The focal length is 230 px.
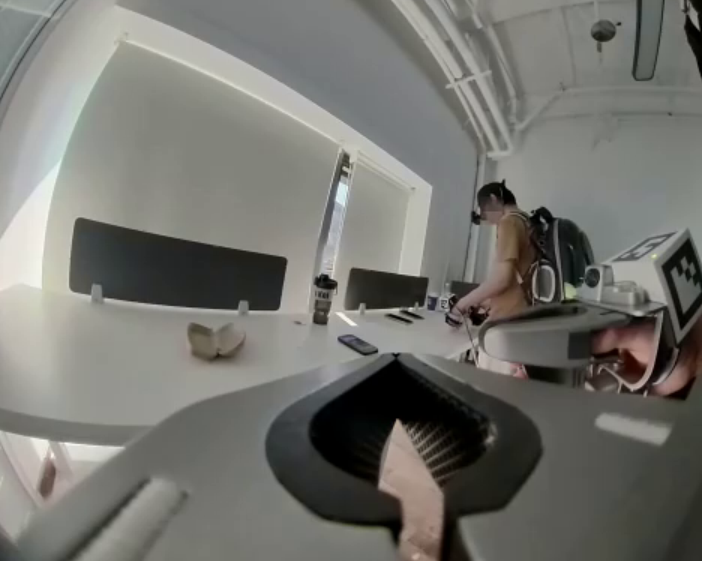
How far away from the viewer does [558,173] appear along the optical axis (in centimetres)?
194.1

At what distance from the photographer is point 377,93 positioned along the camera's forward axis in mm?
1243

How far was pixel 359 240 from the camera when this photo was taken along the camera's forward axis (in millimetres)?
1582

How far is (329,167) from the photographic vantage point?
1280 mm

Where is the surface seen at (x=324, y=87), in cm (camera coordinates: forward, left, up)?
(100.6, 19.5, 105.0)

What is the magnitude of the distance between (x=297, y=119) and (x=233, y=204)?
591mm

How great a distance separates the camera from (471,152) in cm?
235.6

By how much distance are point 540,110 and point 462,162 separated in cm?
156.9

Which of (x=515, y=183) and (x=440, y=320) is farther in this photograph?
(x=515, y=183)

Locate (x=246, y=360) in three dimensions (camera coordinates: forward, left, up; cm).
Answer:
(57.8, 27.1, -20.9)

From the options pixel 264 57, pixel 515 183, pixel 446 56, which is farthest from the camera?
pixel 515 183

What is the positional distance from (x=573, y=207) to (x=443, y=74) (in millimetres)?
2238

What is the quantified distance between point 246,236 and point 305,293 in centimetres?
45.8

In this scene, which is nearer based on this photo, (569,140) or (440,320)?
(440,320)

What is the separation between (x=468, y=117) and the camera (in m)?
2.035

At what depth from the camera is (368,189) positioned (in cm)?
155.5

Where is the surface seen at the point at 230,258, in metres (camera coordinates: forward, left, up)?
(0.852, 0.466, 0.073)

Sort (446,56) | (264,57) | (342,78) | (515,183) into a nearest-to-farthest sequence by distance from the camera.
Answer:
(264,57)
(342,78)
(446,56)
(515,183)

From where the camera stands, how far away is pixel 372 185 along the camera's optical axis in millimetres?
1579

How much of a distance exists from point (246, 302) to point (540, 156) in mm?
3614

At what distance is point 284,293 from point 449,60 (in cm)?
226.2

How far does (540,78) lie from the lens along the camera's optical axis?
1549 mm

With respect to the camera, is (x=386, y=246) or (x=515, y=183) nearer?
(x=386, y=246)
